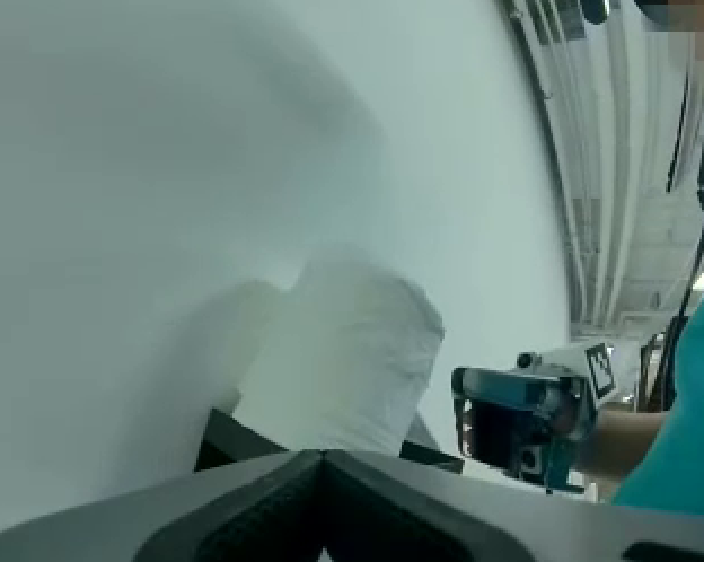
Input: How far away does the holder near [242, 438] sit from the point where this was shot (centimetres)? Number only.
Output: 16
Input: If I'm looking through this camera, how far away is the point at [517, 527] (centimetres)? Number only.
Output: 6
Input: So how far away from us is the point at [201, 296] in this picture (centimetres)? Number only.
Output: 18
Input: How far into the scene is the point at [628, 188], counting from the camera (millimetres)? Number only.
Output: 1731
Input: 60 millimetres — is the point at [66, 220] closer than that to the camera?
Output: No
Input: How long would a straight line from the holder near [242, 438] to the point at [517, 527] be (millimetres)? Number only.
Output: 136
